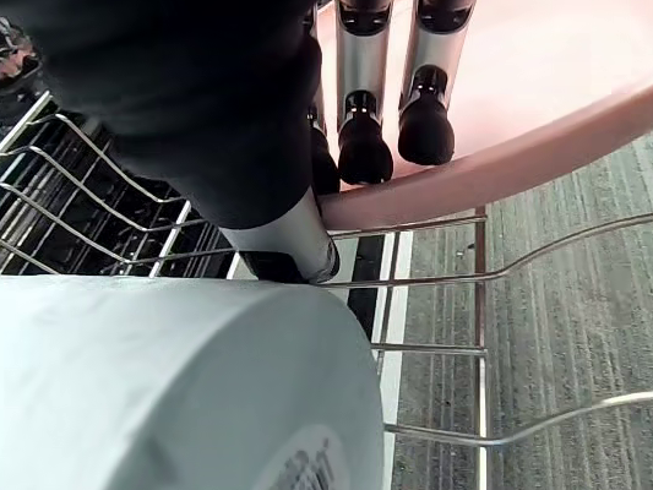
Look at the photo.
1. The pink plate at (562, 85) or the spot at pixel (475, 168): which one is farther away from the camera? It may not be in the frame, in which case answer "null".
the pink plate at (562, 85)
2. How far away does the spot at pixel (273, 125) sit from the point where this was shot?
about 60 millimetres
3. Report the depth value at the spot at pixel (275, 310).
about 67 millimetres
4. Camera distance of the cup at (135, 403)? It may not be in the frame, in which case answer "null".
about 47 millimetres
